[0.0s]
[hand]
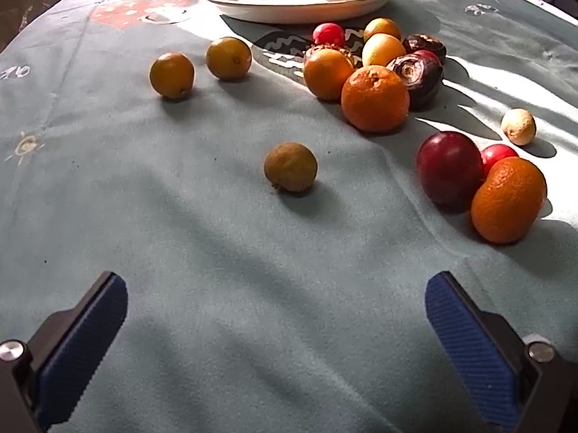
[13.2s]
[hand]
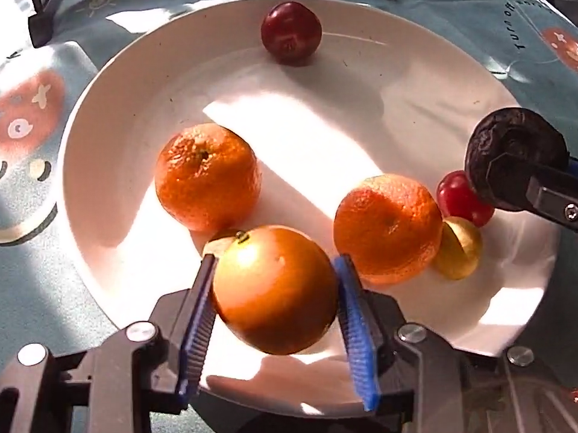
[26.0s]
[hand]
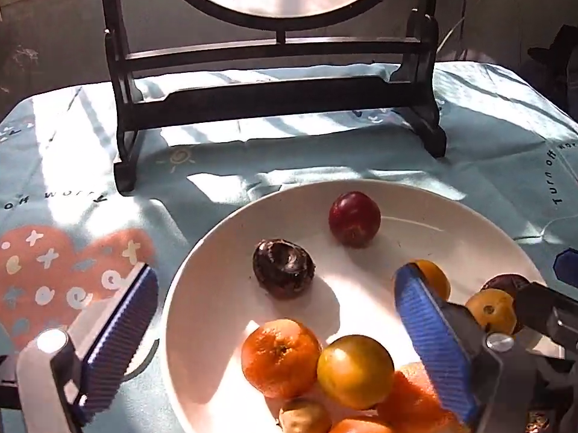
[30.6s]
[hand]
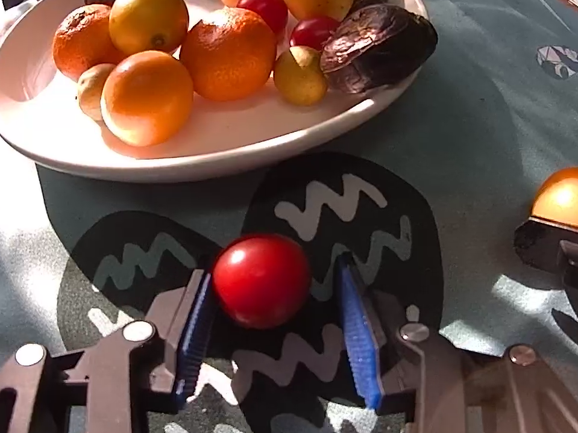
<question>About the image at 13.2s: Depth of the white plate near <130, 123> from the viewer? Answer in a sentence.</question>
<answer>The image puts the white plate near <130, 123> at a depth of 19.4cm.</answer>
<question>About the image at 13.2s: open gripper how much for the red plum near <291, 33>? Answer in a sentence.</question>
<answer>The width of the red plum near <291, 33> is 4.1cm.</answer>
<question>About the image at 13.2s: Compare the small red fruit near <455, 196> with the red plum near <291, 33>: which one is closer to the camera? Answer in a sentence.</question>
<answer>Of the small red fruit near <455, 196> and the red plum near <291, 33>, the shallower in depth is the small red fruit.</answer>
